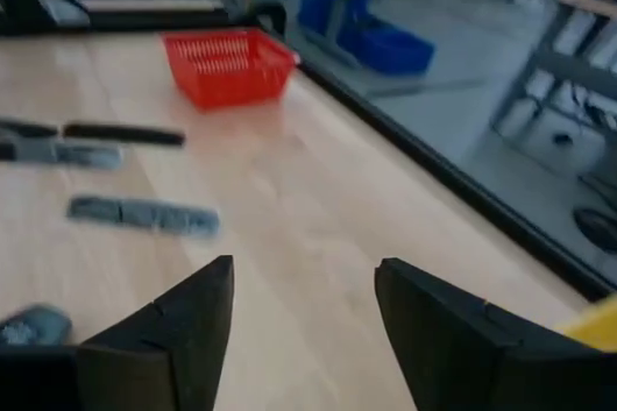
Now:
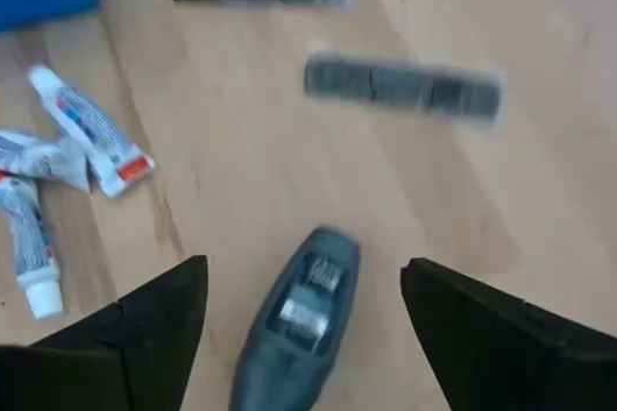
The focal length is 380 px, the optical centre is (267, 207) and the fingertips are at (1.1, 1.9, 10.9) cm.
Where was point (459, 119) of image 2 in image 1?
[185, 234]
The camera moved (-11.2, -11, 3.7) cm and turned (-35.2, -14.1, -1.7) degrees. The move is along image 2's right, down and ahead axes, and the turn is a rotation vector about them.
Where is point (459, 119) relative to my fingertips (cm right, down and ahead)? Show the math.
Same point in image 1: (185, 234)
Lens distortion: small
Without the rotation = (185, 234) rotated by (35.2, 14.1, 1.7) degrees = (280, -23)
Shift in x = 280 − 459 = -179 px
Pixels from centre = 280 − 267 = 13 px
Depth = (focal length × move right − pixels from centre × move ahead) / shift = (380 × (-11.2) − 13 × 3.7) / (-179) = (-4256 − 48.1) / (-179) = -4304.1 / (-179) = 24.0 cm
Right of the camera = (x − centre x) × depth / focal length = (459 − 267) × 24.0 / 380 = 12.1 cm
Down from the camera = (y − centre y) × depth / focal length = (119 − 207) × 24.0 / 380 = -5.6 cm
Offset = (right, down, depth) − fingertips = (12.1, -5.6, 24.0) − (1.1, 1.9, 10.9) = (11.0, -7.5, 13.1) cm
Between the fingers? no
